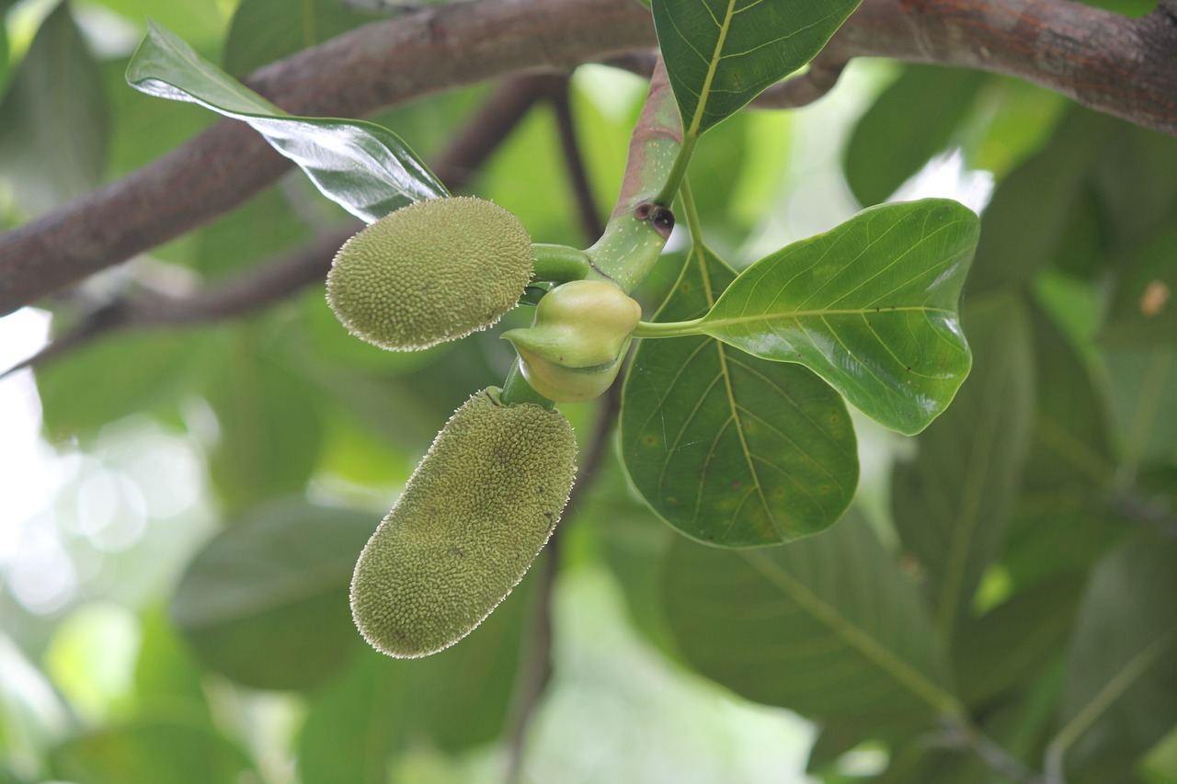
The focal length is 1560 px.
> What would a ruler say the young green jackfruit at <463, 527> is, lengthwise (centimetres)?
Roughly 5.6 cm
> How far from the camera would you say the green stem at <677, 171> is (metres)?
Roughly 0.310 m
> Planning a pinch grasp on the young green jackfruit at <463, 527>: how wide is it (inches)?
Roughly 1.1 in
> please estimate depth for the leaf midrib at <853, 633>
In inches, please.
Roughly 17.9 in
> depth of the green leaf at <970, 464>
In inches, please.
Roughly 18.4 in
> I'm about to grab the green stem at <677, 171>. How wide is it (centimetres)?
Roughly 0.3 cm
